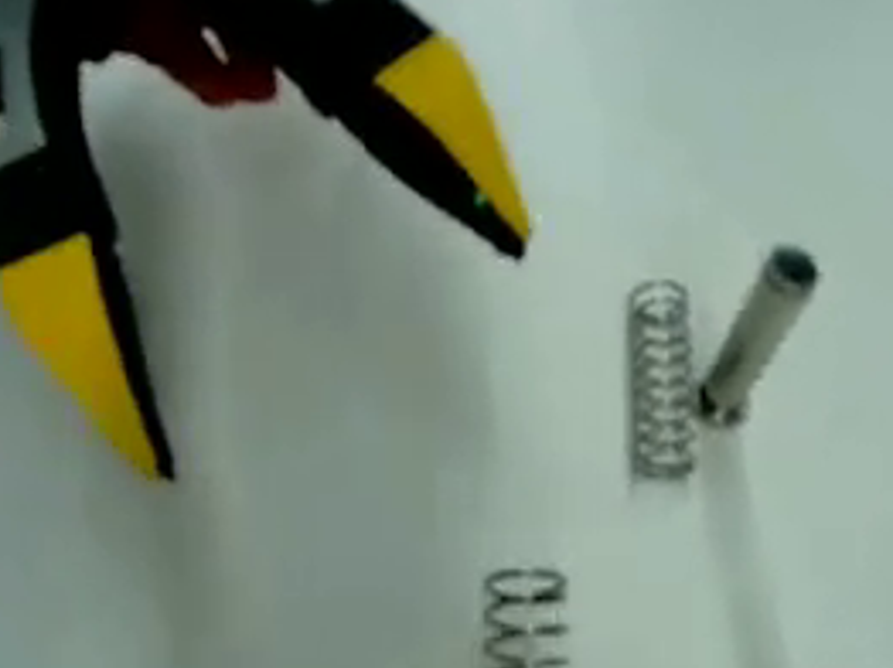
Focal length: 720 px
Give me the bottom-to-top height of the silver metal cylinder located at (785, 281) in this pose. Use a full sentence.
The silver metal cylinder located at (785, 281) stands 58 millimeters high.
